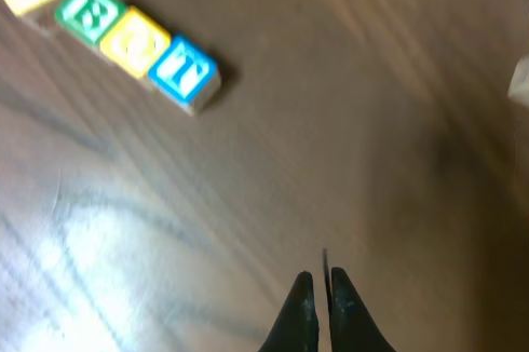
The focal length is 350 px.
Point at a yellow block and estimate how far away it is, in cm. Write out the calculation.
Position in the image: (134, 44)
Edge pixels: (118, 64), (152, 21)
Apparent span = sqrt((152 - 118)**2 + (64 - 21)**2) = 55 px
Actual span ~ 3.2 cm
Distance = focal length * actual span / apparent span = 350 * 3.2 / 55 = 20.4 cm
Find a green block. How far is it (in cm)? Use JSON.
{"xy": [91, 10], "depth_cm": 19.9}
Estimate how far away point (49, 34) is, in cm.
22.1
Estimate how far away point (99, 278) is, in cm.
21.9
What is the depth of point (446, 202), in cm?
25.5
